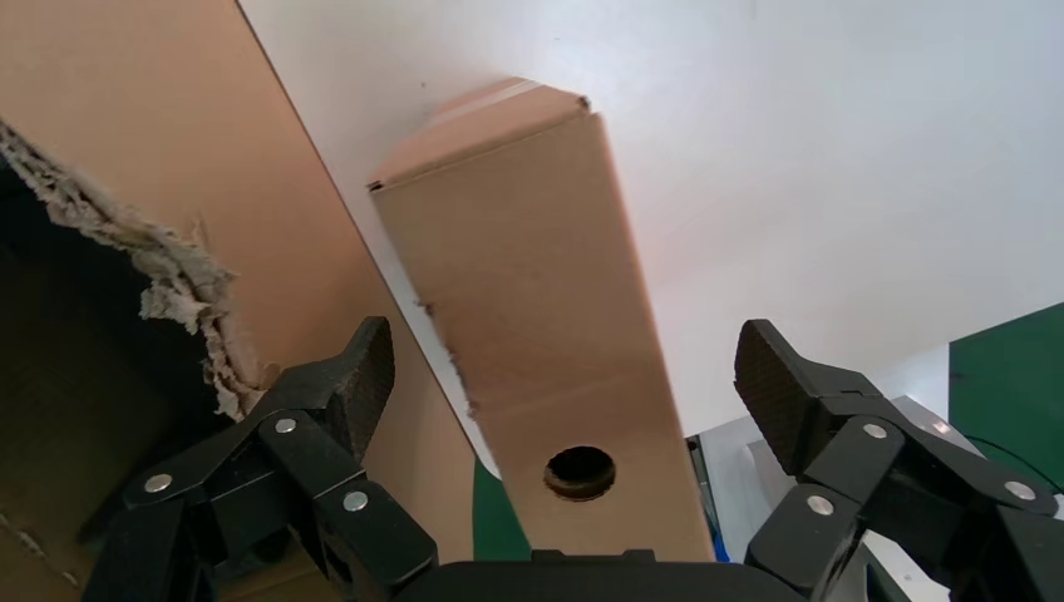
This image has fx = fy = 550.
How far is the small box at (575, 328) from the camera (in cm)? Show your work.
Actual size ≈ 4.8 cm
Opposite edges: (454, 360), (651, 308)
Size in the image = √((651 − 454)² + (360 − 308)²) = 204 px
Depth = focal length × actual size ÷ size in the image = 550 × 4.8 ÷ 204 = 12.9 cm
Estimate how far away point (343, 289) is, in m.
0.28
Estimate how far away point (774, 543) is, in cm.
7.7
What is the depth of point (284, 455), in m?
0.10
